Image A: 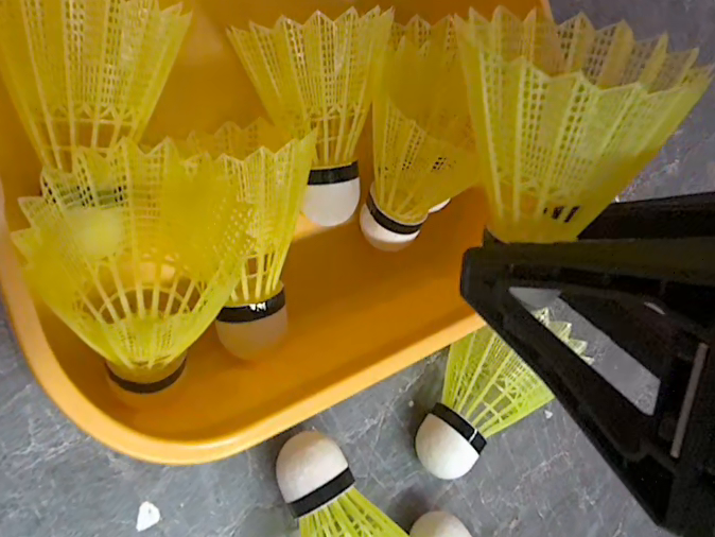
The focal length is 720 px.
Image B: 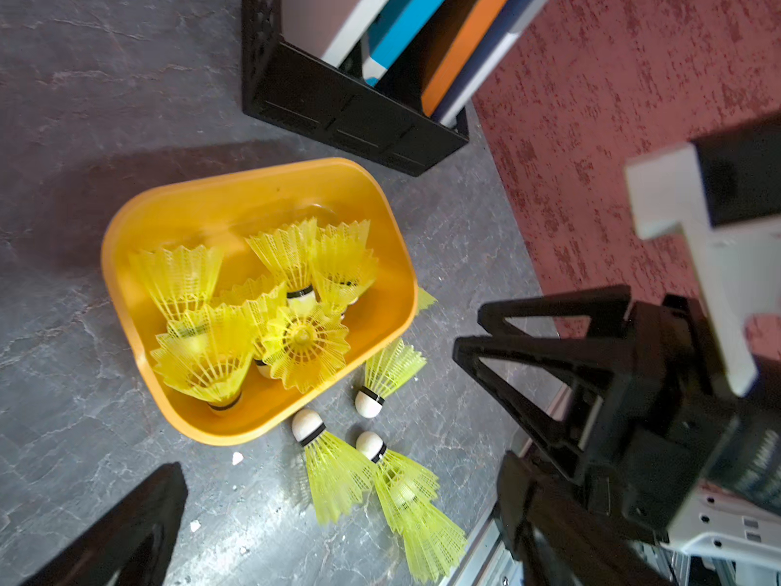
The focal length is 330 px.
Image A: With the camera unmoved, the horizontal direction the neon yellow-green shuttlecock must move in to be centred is left.
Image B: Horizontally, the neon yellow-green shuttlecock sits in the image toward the left.
